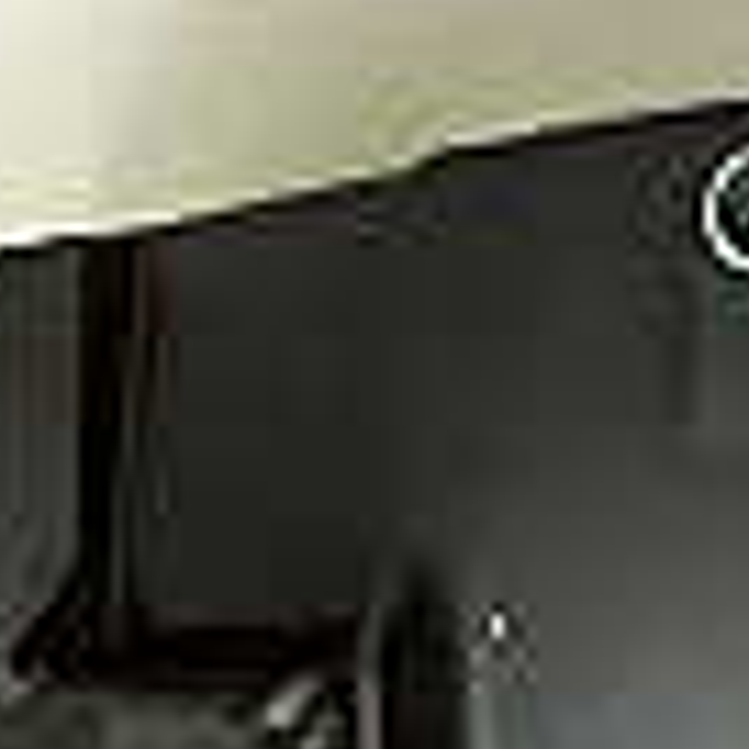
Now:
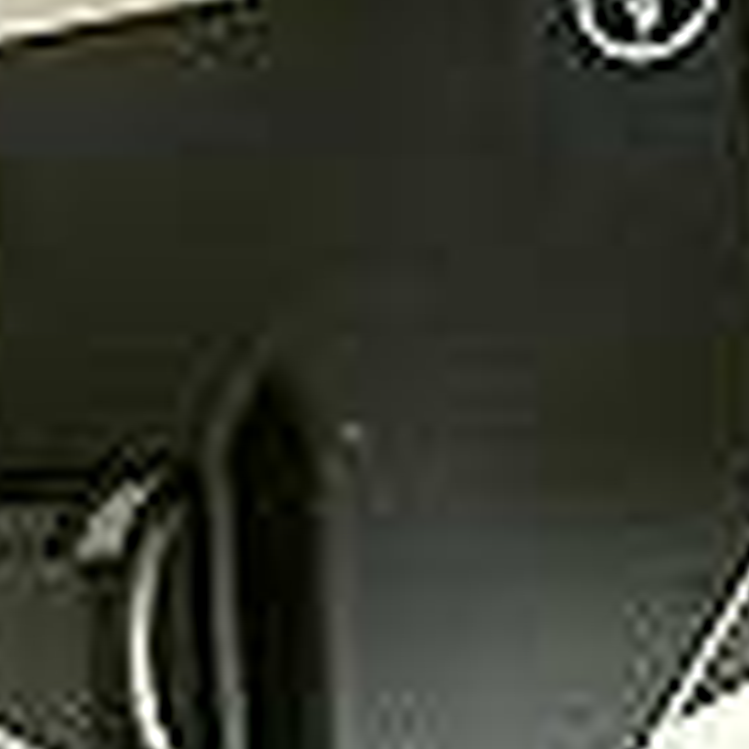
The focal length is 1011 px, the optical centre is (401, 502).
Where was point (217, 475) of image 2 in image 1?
[368, 674]
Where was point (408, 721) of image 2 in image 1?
out of view
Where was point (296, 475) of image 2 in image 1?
[442, 668]
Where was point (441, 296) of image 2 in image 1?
[577, 499]
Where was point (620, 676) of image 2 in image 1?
out of view
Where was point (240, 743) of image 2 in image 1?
out of view
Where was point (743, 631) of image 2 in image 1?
out of view
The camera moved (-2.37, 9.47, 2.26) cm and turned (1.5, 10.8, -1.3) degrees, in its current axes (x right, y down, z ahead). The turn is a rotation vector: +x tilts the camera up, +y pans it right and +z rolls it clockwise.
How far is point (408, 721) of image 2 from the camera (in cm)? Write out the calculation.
Match in image 1: out of view, so can't triangulate
Estimated depth ≈ 39.3 cm
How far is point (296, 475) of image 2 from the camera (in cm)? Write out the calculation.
Match in image 1: (442, 668)
Lens distortion: small
With the camera's turn undone = (442, 668) rotated by (-1.5, -10.8, 1.3) degrees = (246, 696)
Disparity in y = 696 − 475 = 221 px
Pixels from centre = 696 − 502 = 194 px
Depth = (focal length × move down − pixels from centre × move ahead) / disparity = (1011 × 9.47 − 194 × 2.26) / 221 = (9574.17 − 438.44) / 221 = 9135.73 / 221 = 41.3 cm
